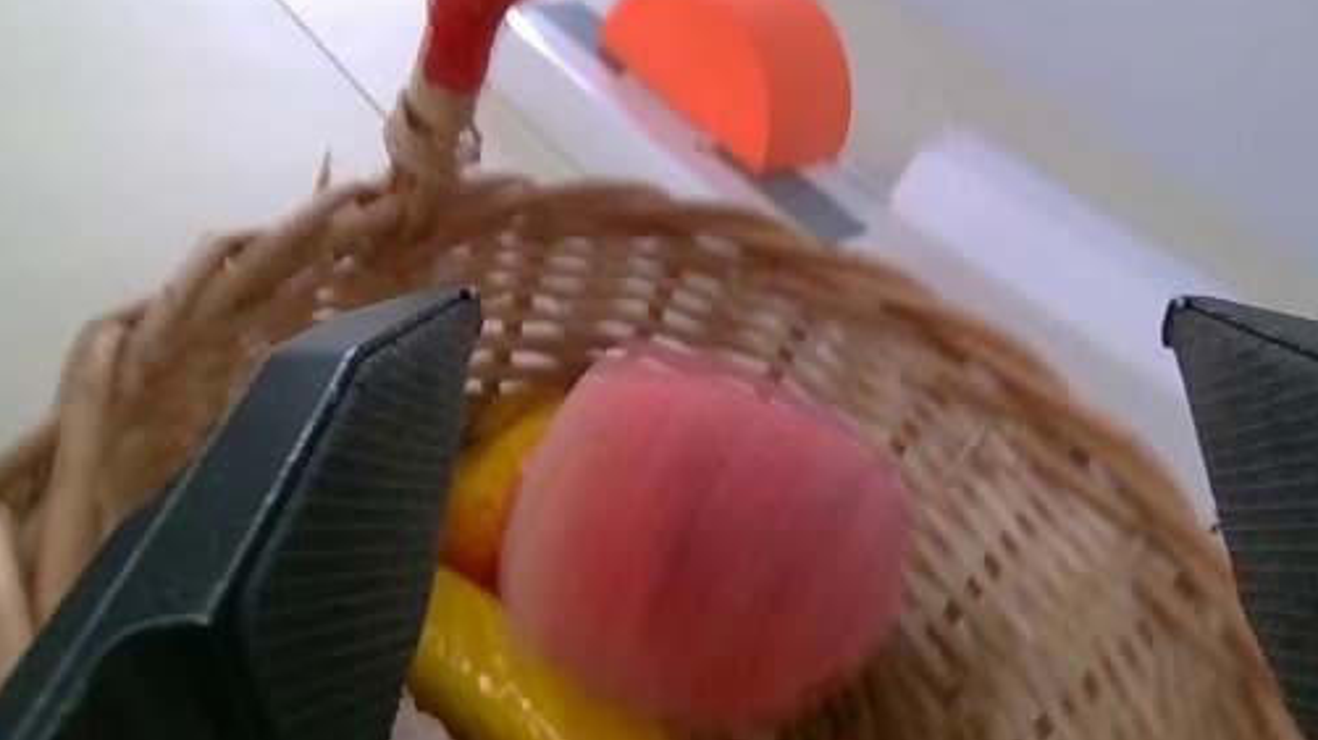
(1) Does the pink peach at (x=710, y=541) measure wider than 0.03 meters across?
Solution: yes
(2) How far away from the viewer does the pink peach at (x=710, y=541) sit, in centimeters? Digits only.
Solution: 17.3
